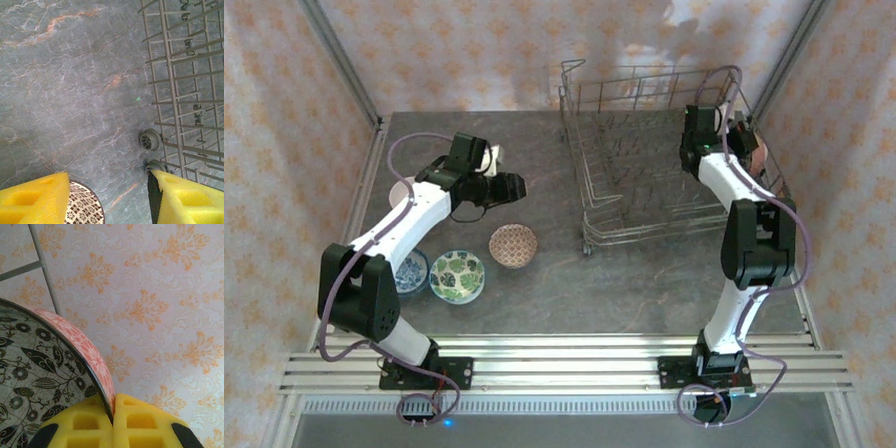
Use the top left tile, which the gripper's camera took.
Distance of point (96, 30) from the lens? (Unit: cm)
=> 25.8 cm
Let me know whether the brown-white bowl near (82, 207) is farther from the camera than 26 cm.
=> No
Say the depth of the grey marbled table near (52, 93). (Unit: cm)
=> 22.4 cm
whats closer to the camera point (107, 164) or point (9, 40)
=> Point (9, 40)
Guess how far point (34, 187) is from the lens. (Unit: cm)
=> 7.2 cm
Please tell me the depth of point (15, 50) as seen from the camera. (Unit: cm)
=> 20.1 cm
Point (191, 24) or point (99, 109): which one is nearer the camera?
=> Point (99, 109)
